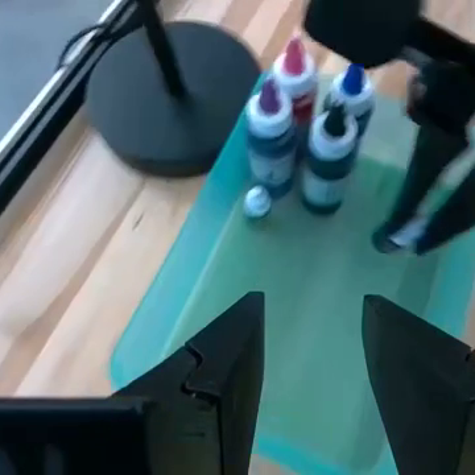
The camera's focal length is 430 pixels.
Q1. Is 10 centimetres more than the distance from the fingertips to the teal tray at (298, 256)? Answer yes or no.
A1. no

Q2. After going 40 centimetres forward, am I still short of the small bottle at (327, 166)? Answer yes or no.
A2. no

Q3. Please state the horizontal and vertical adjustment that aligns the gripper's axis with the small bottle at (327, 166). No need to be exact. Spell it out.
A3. two centimetres to the right and one centimetre up

